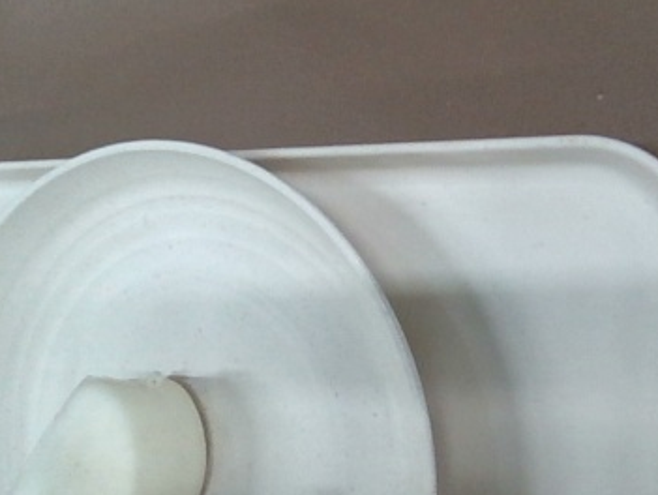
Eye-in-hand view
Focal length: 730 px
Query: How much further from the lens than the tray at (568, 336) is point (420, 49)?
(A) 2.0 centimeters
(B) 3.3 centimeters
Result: (B)
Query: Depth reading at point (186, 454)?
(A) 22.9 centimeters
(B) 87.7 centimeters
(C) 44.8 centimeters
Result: (A)
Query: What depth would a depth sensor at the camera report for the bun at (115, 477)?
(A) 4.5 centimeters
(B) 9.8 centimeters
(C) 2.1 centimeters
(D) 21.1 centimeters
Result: (D)
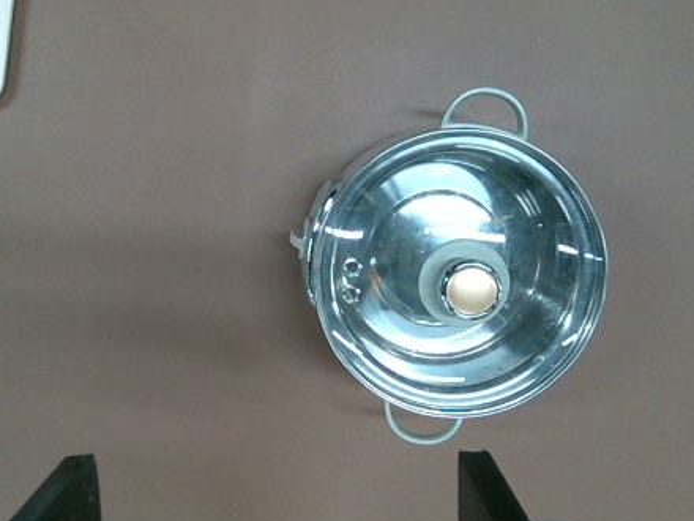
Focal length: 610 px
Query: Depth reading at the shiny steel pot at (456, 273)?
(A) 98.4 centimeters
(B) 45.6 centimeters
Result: (B)
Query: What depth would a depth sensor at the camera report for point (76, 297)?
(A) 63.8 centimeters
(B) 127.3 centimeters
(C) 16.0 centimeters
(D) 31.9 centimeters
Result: (A)
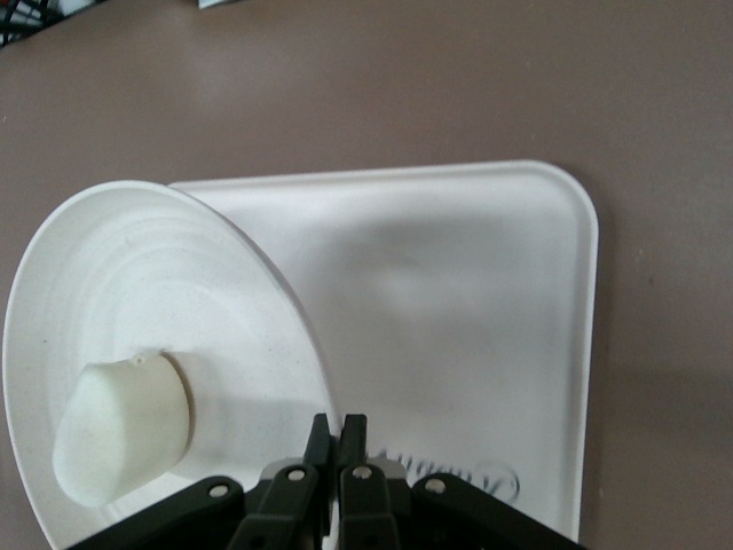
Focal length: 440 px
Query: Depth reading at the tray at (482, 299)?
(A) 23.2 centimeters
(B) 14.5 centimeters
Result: (A)
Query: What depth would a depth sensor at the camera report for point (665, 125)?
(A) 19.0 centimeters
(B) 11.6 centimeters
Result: (A)
